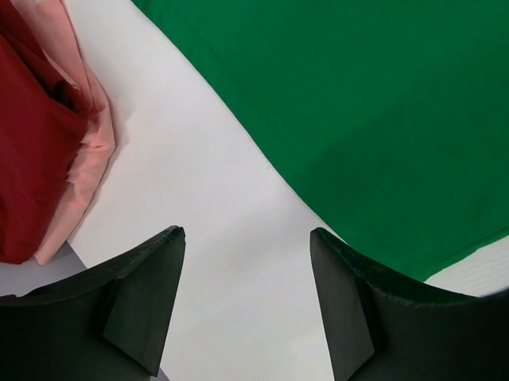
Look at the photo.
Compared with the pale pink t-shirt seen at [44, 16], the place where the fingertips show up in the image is lower.
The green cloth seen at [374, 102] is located 12.2 cm from the end effector's fingertips.
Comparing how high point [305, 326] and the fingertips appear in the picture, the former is lower.
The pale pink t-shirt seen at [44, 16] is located 29.9 cm from the end effector's fingertips.
